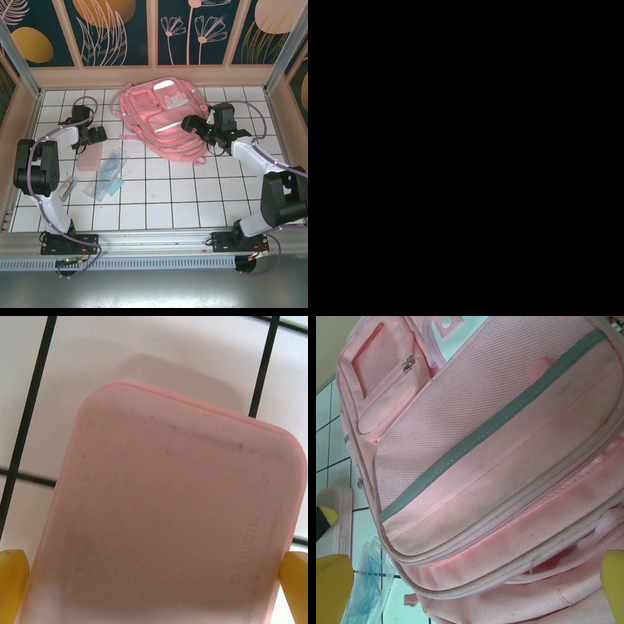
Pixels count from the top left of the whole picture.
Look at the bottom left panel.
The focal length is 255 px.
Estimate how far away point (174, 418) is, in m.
0.088
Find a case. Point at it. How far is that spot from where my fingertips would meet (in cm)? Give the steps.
Where the fingertips would meet: pixel (154, 563), depth ≈ 9.4 cm
Case: pixel (171, 508), depth ≈ 9.0 cm
Ahead = object depth - fingertip depth = 9.0 - 9.4 = -0.4 cm
Right of the fingertips ≈ 0.6 cm
Down from the fingertips ≈ -2.1 cm
Straight-line distance = sqrt(ahead^2 + right^2 + down^2) = sqrt((-0.4)^2 + 0.6^2 + (-2.1)^2) = 2.2 cm
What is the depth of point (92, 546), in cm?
8.8
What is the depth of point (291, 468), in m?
0.092
